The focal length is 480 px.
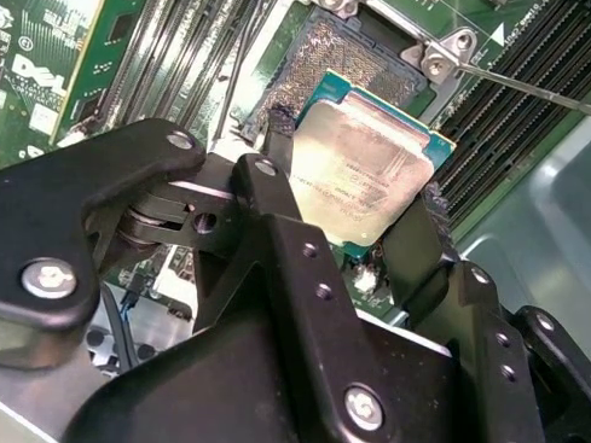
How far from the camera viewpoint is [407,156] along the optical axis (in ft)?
0.454

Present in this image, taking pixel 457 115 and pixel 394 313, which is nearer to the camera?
pixel 457 115

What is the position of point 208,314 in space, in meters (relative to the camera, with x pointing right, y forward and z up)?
(-0.018, 0.099, -0.019)

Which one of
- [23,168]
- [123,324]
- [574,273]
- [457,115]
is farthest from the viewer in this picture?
[123,324]

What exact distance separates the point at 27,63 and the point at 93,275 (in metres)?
0.156

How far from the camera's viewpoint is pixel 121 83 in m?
0.183

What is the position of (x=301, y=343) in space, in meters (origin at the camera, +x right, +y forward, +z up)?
(0.001, 0.068, -0.017)

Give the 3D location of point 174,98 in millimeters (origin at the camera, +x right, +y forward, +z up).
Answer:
(-47, 188, 48)

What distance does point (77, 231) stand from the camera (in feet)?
0.233

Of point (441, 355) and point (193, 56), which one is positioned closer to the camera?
point (441, 355)

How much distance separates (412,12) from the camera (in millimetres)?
168

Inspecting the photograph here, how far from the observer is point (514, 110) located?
188 mm

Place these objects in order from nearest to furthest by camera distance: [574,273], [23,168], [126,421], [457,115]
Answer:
[126,421] < [23,168] < [574,273] < [457,115]

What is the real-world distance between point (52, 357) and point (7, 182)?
2.8 cm

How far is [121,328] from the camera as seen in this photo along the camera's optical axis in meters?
0.226

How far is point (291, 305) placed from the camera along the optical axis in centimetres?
7.3

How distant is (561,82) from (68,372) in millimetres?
189

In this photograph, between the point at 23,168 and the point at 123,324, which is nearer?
the point at 23,168

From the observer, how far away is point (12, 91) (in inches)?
7.52

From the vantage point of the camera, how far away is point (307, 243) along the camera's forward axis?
87 mm

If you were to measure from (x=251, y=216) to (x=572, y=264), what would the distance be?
132 millimetres

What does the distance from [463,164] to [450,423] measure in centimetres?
14.5

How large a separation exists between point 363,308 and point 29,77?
0.612 feet
